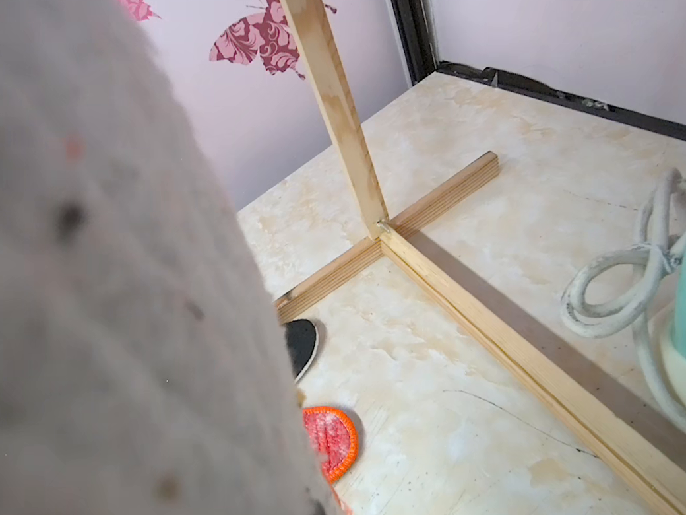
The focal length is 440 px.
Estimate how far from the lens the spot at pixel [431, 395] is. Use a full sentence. From where the picture was taken, the spot at pixel [431, 395] is about 338 mm away.
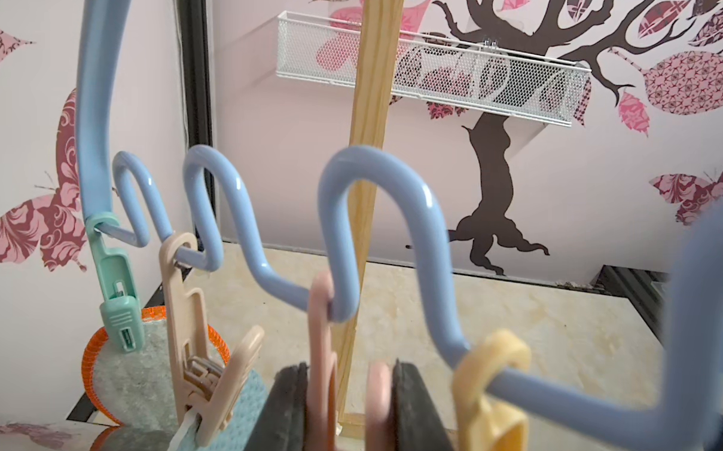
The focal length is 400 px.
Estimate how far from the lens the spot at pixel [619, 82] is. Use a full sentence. From where the picture was taken, the spot at pixel [619, 82] is about 611 mm away.
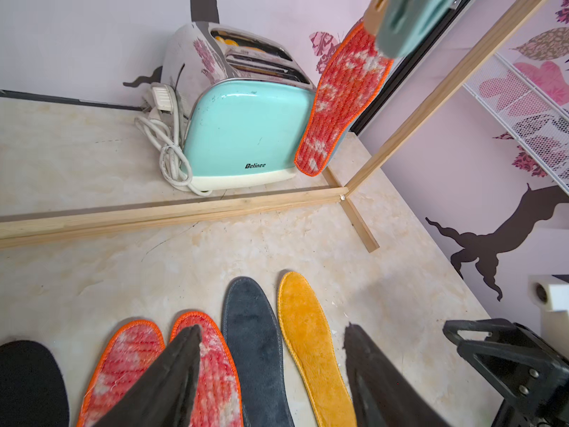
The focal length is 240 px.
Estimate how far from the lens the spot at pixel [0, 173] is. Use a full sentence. From where the picture was taken, the spot at pixel [0, 173] is about 273 mm away.
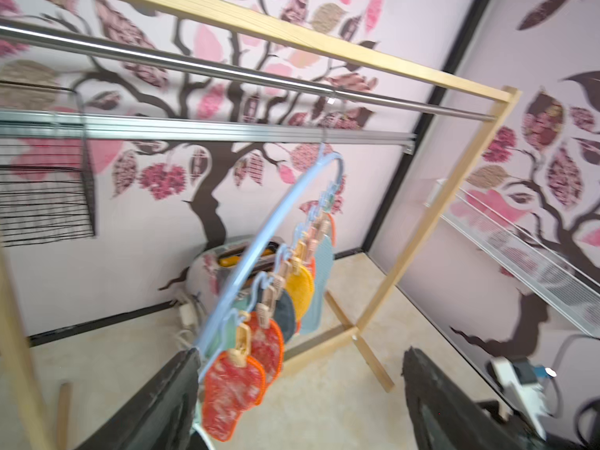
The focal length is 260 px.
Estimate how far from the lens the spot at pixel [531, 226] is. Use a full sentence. From where the picture was taken, the spot at pixel [531, 226] is about 655 mm away.
